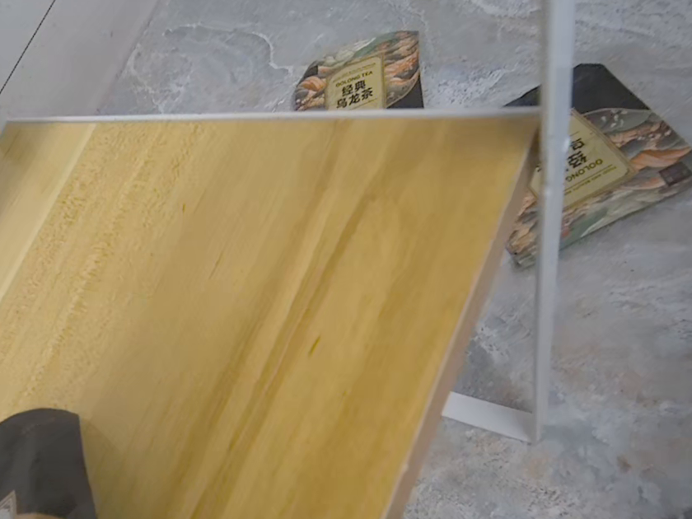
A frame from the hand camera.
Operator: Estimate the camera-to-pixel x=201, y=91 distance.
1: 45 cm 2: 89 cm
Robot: 1: 45 cm
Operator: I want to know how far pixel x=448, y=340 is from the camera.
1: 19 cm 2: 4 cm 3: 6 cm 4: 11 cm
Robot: 4: 11 cm
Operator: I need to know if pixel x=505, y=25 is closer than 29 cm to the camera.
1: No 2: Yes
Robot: 1: No
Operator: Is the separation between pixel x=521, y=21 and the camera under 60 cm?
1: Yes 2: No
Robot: 1: Yes
